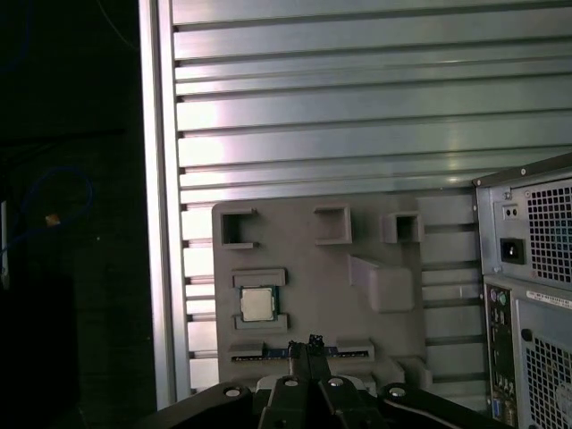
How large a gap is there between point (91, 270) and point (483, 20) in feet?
4.284

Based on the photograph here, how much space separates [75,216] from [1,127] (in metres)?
0.424

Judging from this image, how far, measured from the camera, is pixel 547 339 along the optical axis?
0.909ft

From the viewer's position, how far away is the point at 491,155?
381mm

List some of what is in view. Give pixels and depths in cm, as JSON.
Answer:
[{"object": "cpu", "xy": [257, 305], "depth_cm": 35.9}]

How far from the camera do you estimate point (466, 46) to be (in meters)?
0.385

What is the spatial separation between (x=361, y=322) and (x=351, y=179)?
152 millimetres

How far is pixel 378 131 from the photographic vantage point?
1.258 feet

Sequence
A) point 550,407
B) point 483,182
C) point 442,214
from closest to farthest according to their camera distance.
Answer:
1. point 550,407
2. point 483,182
3. point 442,214

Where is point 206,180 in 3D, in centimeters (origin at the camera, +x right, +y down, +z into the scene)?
(-8.7, -4.1, 38.6)

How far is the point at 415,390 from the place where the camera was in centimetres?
10.6

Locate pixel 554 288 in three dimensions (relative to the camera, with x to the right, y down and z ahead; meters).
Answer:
(0.213, 0.055, 0.278)

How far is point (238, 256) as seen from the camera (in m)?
0.376

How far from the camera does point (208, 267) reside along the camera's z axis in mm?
382

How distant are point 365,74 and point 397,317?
265mm

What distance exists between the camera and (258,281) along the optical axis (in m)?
0.364

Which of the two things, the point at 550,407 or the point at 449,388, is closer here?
the point at 550,407

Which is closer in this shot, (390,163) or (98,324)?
(390,163)
